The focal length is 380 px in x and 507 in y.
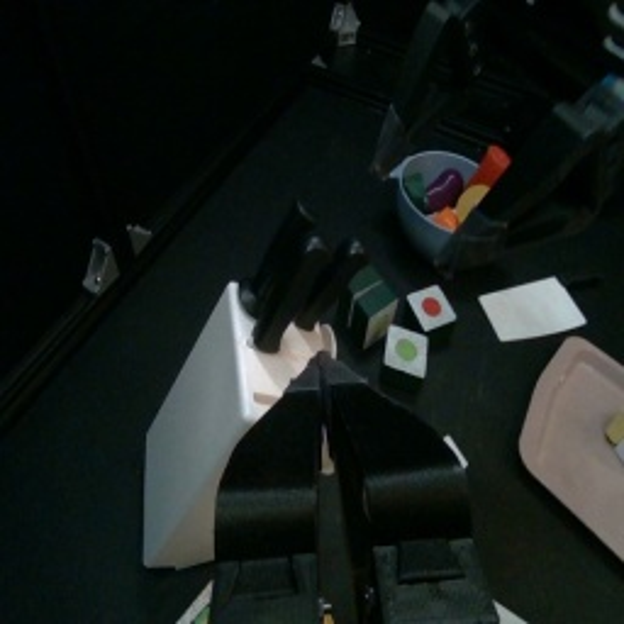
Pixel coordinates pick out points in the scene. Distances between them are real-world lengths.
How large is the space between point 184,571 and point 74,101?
0.859ft

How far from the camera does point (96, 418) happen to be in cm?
30.2

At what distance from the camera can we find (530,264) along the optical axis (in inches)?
17.09

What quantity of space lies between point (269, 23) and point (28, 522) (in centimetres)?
47.8

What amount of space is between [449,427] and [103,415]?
28.4 cm

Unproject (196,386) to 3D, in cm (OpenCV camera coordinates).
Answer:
(-6.8, 3.1, 22.3)

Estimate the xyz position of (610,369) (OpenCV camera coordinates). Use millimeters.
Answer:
(281, 38, 357)

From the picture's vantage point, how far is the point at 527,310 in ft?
1.298

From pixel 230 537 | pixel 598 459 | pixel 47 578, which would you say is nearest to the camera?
pixel 230 537

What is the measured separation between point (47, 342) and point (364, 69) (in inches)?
22.31

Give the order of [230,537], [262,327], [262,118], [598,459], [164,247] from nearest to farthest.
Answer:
[230,537], [262,327], [598,459], [164,247], [262,118]

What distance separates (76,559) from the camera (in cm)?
25.3

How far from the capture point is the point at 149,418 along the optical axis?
30.7 centimetres

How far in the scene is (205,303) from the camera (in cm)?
36.9

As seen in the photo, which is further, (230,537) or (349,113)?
(349,113)

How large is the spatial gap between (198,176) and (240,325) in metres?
0.282

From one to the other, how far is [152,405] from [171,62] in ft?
0.795

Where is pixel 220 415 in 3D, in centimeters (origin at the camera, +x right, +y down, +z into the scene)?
(-4.7, 3.8, 19.3)

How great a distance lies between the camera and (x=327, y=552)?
10.58 inches

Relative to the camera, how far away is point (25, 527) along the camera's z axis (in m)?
0.259

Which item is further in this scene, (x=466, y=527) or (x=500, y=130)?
(x=500, y=130)

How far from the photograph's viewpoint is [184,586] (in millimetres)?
250
